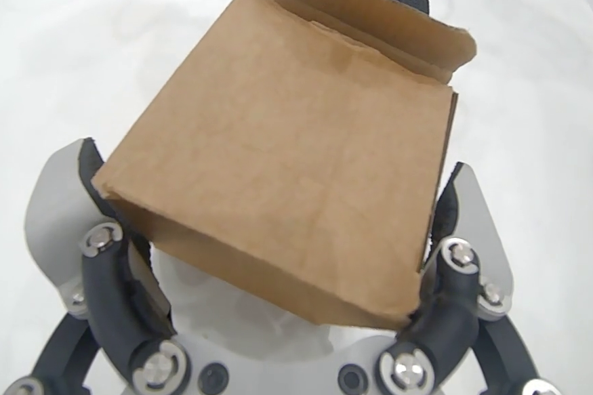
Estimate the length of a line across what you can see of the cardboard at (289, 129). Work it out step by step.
Real span ≈ 8.2 cm
Endpoints: (173, 74), (434, 199)
Span in the image = √((434 − 173)² + (199 − 74)²) = 289 px
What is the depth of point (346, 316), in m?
0.084
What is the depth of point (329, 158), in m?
0.089
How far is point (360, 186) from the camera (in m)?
0.088
